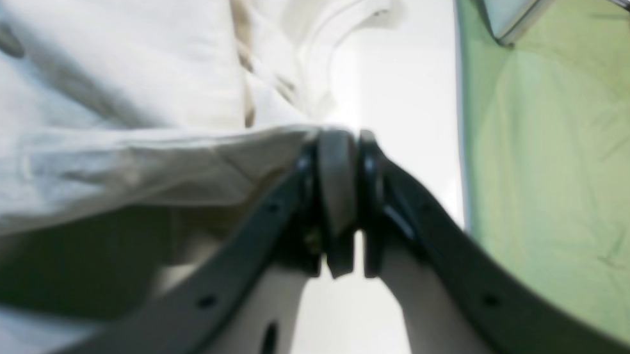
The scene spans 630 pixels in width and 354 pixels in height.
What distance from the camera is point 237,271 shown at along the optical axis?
67 millimetres

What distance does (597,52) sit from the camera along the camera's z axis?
430 millimetres

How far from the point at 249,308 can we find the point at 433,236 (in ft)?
0.128

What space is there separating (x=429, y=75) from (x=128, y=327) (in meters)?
0.309

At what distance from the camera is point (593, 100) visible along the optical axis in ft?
1.225

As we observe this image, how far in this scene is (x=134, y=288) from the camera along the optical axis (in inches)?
6.83

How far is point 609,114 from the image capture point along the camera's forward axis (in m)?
0.371

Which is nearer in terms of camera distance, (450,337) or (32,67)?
(450,337)

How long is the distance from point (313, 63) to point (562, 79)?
301mm

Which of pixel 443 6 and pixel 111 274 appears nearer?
pixel 111 274

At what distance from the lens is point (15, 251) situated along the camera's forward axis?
174mm

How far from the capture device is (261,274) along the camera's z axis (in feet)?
0.220

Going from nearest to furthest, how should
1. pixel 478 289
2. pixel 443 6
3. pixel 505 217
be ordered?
pixel 478 289 < pixel 505 217 < pixel 443 6

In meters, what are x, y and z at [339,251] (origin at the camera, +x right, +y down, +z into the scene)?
(0.008, 0.022, 0.103)

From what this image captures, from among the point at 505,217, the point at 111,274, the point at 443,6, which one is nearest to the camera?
the point at 111,274

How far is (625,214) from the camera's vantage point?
0.303 meters

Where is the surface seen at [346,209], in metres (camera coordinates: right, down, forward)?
(0.009, 0.009, 0.098)

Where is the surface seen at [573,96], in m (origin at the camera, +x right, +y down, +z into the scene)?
(0.288, -0.089, 0.362)

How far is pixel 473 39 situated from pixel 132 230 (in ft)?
1.137

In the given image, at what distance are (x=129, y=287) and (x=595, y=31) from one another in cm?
61.9

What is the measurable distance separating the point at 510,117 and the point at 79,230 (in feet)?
1.096

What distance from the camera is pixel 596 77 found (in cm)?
40.0

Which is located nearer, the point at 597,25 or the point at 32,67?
the point at 32,67
